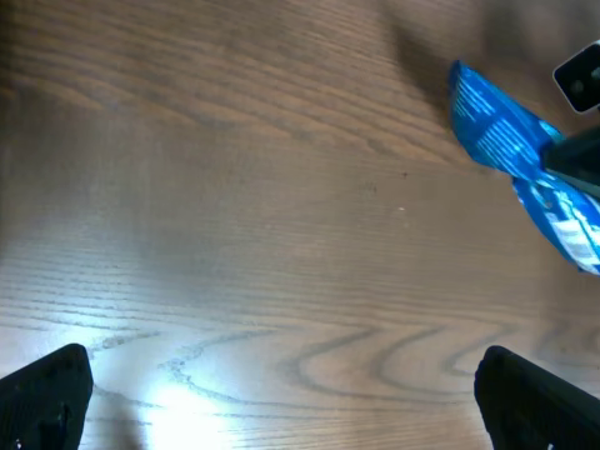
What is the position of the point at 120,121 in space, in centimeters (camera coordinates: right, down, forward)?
(-14.5, -8.3, 31.9)

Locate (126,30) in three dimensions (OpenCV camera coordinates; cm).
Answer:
(-13.8, -15.5, 31.5)

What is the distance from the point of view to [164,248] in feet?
1.12

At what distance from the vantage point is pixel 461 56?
1.432 feet

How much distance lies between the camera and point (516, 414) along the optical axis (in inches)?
3.28

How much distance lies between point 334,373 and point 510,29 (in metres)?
0.42

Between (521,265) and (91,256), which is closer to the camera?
(91,256)

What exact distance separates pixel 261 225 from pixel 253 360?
12.8 centimetres

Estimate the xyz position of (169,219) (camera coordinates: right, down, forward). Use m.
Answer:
(-0.112, -0.005, 0.341)

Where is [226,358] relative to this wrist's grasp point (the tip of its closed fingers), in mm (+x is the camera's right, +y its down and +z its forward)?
(-62, 89, 277)

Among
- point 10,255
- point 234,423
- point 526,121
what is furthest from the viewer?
point 234,423

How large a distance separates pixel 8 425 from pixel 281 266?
31.8 cm

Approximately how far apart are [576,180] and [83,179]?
1.155ft

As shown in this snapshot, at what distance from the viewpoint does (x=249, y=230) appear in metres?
0.37

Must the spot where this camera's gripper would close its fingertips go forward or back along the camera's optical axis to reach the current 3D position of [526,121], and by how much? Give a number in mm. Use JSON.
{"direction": "forward", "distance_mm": 174}

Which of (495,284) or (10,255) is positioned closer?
(10,255)

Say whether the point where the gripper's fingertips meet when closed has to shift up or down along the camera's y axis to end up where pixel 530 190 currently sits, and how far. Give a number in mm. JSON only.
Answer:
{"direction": "up", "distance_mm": 57}

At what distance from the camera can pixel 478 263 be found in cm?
47.0

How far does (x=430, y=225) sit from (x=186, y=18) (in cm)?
31.0

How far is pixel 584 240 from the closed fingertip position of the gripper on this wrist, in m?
0.27

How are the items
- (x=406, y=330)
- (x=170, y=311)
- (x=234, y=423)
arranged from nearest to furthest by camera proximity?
(x=170, y=311) → (x=234, y=423) → (x=406, y=330)

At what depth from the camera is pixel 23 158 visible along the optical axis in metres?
0.30

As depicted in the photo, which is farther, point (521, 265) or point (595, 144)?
point (521, 265)

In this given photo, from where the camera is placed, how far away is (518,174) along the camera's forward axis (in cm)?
27.7

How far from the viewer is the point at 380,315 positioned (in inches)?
16.88

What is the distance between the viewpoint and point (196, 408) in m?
0.37

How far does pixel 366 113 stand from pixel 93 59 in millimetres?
246
